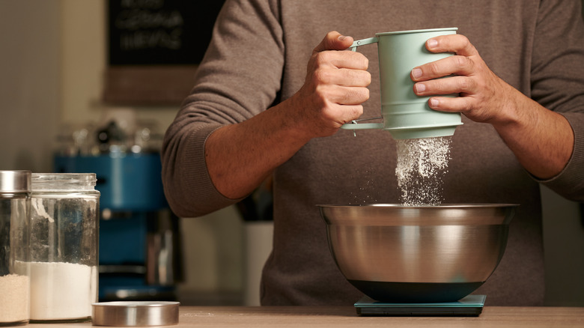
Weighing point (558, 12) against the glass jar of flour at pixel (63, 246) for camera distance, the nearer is the glass jar of flour at pixel (63, 246).
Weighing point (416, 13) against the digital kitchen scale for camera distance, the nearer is the digital kitchen scale.
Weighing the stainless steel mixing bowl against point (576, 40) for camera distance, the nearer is the stainless steel mixing bowl.
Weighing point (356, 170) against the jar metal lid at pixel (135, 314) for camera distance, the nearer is the jar metal lid at pixel (135, 314).
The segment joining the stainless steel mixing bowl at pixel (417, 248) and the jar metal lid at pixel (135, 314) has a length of 0.3 meters.
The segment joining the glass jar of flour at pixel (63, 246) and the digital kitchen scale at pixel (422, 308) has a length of 0.4 meters.
